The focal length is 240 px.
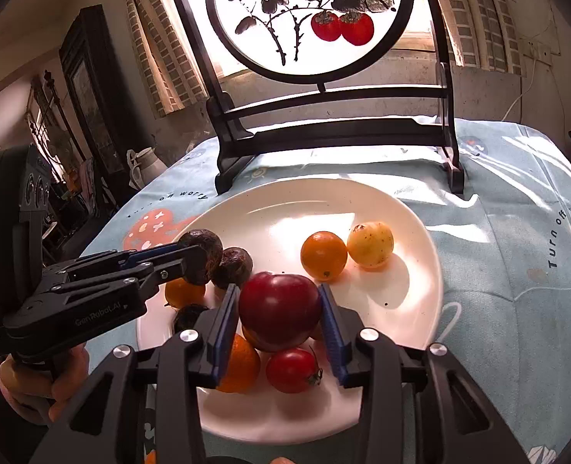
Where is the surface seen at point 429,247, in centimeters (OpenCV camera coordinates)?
(10.5, 1.2, 15.0)

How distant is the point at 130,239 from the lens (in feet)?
1.035

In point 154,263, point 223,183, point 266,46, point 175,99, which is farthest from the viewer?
point 175,99

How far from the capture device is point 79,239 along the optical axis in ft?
4.491

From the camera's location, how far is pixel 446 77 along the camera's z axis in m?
0.184

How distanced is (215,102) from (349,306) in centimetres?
34.3

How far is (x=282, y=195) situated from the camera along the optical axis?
271 mm

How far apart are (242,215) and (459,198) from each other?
25.7 centimetres

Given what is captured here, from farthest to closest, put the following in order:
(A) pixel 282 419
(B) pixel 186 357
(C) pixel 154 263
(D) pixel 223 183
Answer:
(D) pixel 223 183 → (C) pixel 154 263 → (A) pixel 282 419 → (B) pixel 186 357

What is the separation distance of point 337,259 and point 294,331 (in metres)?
0.088

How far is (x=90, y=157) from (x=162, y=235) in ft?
5.826

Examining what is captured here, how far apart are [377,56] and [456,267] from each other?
0.237 meters

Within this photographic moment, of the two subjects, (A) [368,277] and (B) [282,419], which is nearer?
(B) [282,419]

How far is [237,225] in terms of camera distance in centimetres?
27.0

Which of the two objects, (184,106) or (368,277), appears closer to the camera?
(368,277)

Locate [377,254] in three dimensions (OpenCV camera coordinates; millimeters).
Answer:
(68, 16, 166)

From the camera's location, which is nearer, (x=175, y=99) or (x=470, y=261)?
(x=470, y=261)

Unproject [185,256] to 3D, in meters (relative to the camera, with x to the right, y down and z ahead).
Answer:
(-0.069, 0.017, 0.155)

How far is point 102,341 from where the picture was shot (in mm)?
193

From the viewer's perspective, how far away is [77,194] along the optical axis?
1897 millimetres

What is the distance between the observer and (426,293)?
13.4cm

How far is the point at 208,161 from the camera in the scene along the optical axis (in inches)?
19.04

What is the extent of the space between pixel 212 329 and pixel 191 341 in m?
0.011
